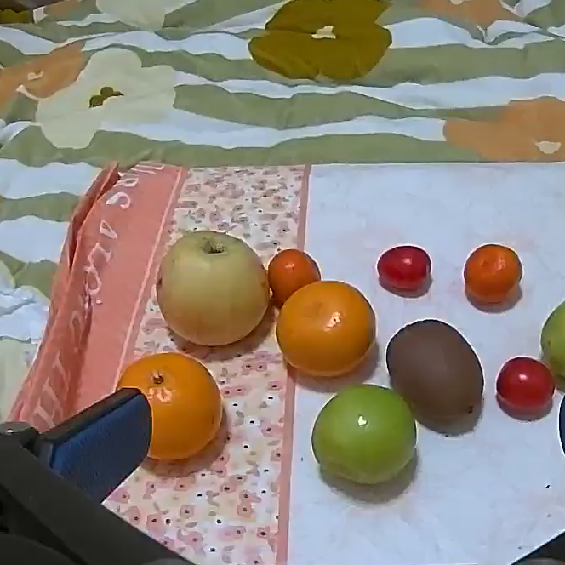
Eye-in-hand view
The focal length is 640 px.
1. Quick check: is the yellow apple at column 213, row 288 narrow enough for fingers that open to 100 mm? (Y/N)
Y.
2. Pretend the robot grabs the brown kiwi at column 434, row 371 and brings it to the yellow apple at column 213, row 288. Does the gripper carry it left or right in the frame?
Left.
